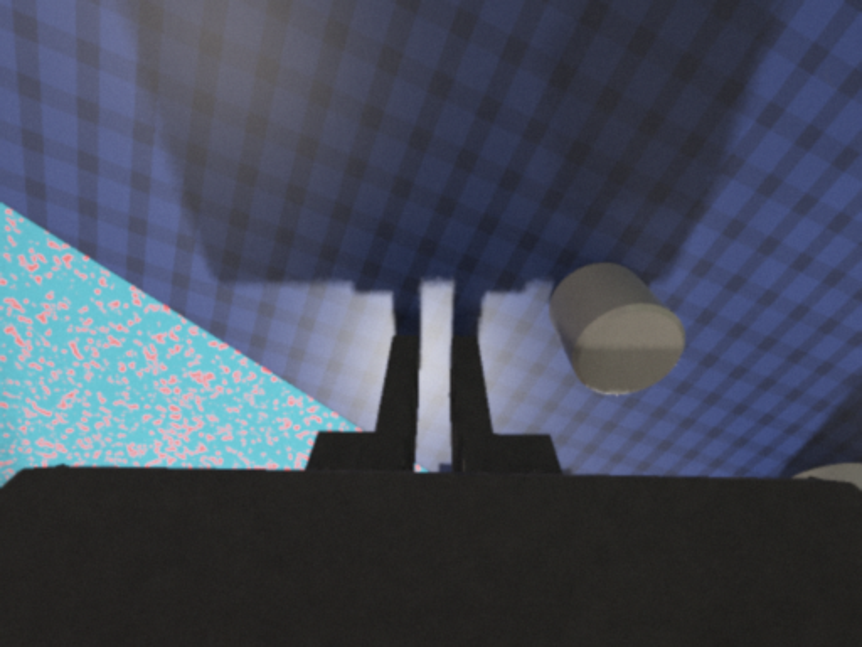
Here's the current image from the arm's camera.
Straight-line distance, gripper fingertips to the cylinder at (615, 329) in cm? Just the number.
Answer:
5.4
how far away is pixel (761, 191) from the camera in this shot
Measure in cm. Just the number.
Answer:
10.8
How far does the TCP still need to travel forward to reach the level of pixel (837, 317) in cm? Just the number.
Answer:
0.7
